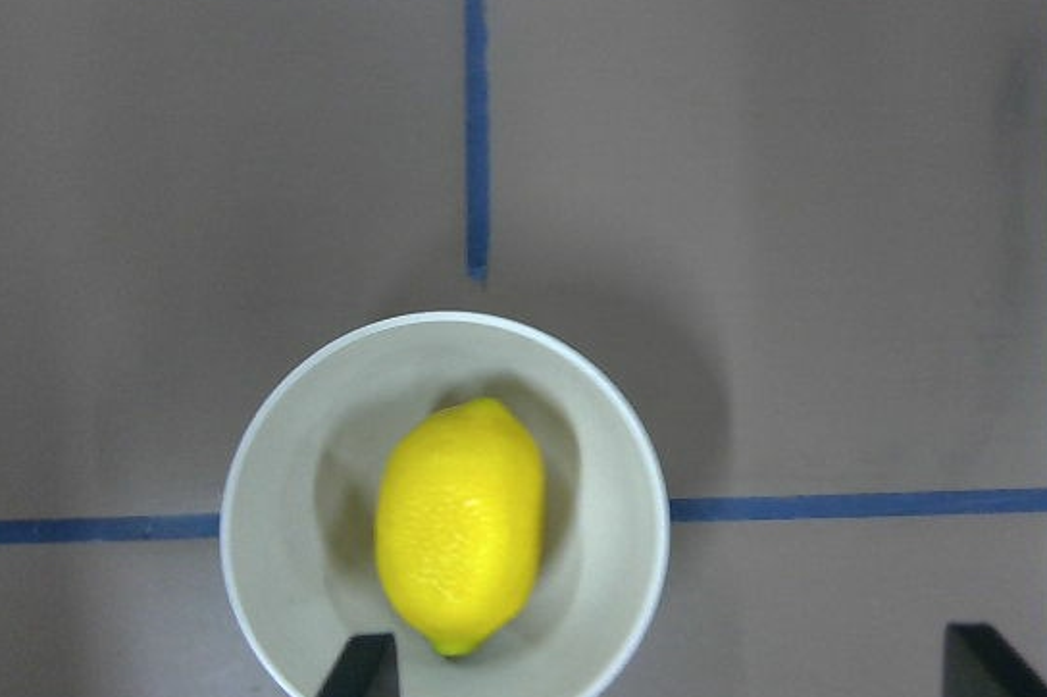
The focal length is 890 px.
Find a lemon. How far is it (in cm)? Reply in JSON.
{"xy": [460, 507], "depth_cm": 31.2}
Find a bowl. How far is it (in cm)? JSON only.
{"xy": [301, 580], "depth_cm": 32.7}
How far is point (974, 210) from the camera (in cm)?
36.9
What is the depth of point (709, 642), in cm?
37.2
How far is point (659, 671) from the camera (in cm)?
37.2
